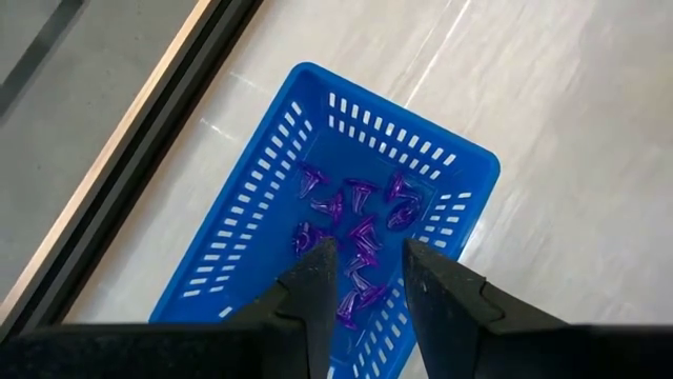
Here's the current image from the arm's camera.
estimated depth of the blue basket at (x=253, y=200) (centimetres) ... 19.1
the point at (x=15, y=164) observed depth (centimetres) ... 108.0
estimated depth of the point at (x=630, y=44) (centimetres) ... 22.2
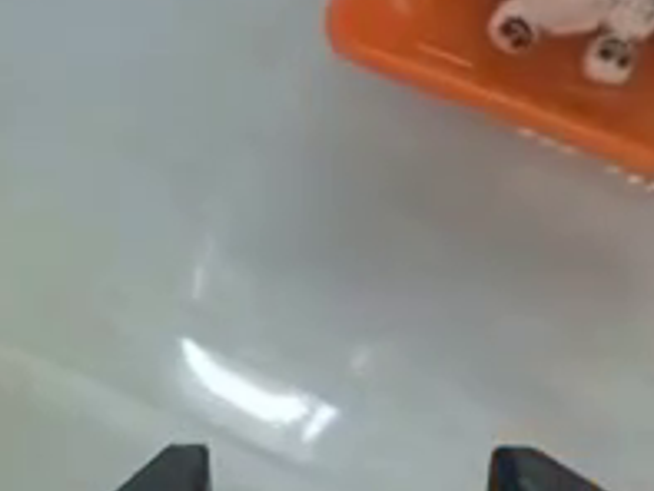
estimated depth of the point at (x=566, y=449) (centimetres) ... 29.4
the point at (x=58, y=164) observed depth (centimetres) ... 30.2
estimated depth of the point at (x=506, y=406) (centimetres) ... 29.4
